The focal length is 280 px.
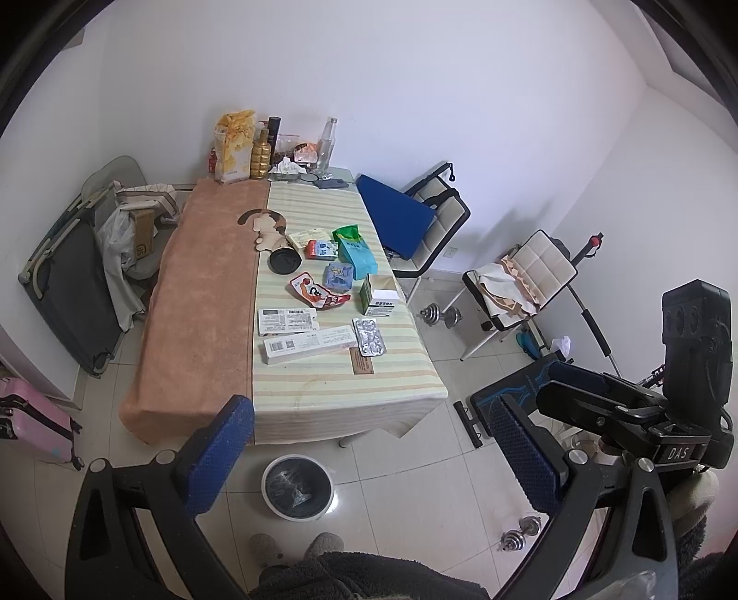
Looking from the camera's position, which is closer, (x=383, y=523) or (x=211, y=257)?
(x=211, y=257)

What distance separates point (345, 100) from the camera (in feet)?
3.375

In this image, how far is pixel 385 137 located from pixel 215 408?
137.3 centimetres

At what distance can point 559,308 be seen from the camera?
6.720 feet

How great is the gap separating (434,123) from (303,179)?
740mm

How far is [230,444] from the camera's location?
88 mm

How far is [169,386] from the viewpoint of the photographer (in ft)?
1.522

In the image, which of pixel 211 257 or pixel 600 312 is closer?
pixel 211 257

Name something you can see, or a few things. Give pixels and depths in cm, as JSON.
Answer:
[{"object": "bin", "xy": [298, 487], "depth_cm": 98.4}, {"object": "plain brown towel", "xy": [203, 295], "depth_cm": 62.7}, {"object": "red-and-white wrapper", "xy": [316, 291], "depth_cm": 74.7}, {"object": "green-and-teal pouch", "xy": [354, 251], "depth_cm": 85.4}, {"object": "silver blister", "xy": [369, 338], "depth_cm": 72.2}, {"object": "littered tabletop", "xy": [323, 383], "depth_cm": 60.4}]

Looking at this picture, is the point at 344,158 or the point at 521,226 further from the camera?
the point at 521,226

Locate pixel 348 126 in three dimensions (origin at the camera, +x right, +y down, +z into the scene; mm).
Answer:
(-122, -905, 1145)

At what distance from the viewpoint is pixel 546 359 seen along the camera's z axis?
181.3cm

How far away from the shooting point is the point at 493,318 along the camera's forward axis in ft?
5.077

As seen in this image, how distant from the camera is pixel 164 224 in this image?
1.015 metres

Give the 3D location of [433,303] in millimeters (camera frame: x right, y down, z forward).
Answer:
(413, -74, 1906)

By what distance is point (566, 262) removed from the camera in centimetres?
151.0

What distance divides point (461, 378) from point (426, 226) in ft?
3.192

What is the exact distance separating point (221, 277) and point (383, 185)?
1.014m
